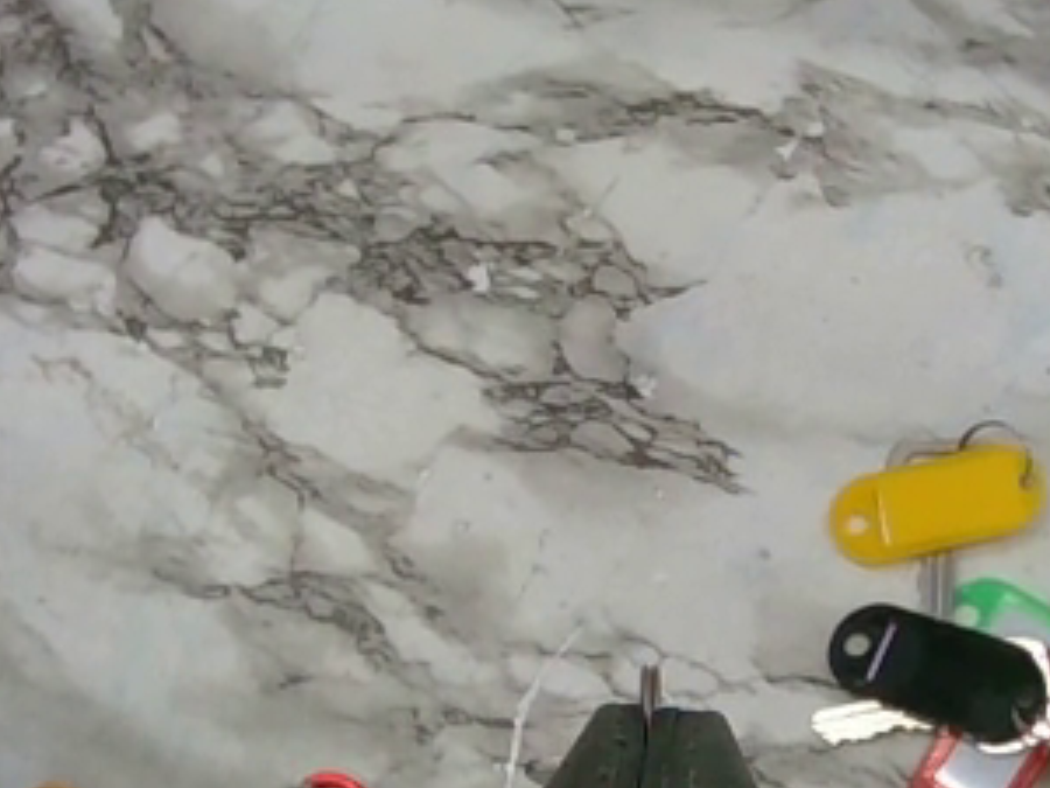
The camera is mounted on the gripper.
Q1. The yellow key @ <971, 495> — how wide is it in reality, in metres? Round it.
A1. Roughly 0.02 m

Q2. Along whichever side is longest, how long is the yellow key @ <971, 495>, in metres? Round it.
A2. Roughly 0.05 m

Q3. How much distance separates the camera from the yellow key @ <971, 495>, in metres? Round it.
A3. Roughly 0.31 m

